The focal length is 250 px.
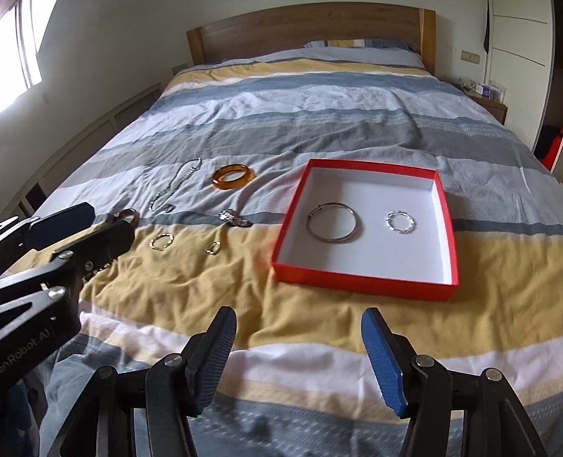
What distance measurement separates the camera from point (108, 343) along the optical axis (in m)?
0.220

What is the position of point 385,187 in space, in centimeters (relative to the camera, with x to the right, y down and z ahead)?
(16.4, -6.8, 37.1)

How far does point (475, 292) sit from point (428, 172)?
0.197 meters

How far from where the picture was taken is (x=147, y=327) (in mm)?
266

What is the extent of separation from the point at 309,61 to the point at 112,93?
1.488 m

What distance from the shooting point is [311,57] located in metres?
1.265

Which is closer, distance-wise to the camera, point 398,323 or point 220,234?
point 398,323

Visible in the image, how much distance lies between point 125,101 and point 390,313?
225.4cm

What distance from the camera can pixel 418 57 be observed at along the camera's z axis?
44.80 inches

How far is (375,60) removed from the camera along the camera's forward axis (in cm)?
119.7

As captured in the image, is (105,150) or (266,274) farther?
(105,150)

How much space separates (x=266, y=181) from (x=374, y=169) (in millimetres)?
186

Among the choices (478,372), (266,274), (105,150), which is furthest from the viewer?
(105,150)

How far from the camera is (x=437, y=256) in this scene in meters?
0.272

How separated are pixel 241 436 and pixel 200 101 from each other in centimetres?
123.6

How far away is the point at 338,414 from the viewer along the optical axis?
0.163m

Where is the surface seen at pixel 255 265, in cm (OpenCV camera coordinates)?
(-3.3, 4.6, 30.8)

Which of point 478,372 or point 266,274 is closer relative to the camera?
point 478,372

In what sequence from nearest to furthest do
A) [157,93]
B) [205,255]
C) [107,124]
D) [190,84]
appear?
[205,255], [190,84], [107,124], [157,93]

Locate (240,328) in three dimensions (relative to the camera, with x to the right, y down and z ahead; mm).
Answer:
(-45, 106, 249)

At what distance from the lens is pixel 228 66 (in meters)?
1.377

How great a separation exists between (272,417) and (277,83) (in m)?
1.202

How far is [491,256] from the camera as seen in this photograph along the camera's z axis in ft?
0.803
